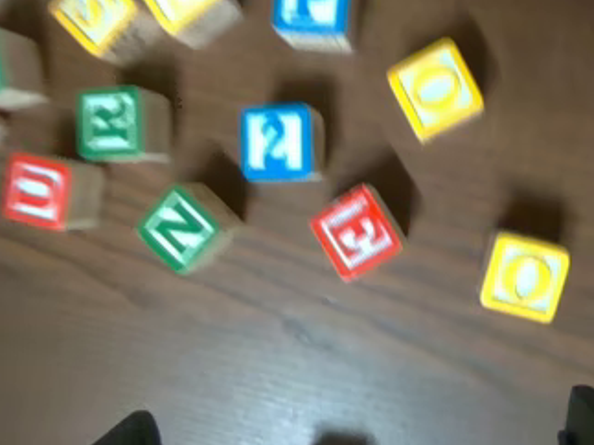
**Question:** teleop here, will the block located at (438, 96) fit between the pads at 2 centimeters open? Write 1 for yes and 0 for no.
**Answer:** 0

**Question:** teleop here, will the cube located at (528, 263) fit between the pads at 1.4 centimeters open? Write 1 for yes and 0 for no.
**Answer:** 0

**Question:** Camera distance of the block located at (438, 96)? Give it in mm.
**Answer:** about 239 millimeters

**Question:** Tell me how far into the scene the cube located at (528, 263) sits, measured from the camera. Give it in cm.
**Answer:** about 23.9 centimeters

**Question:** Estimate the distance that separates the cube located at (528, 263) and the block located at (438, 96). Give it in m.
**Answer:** about 0.076 meters

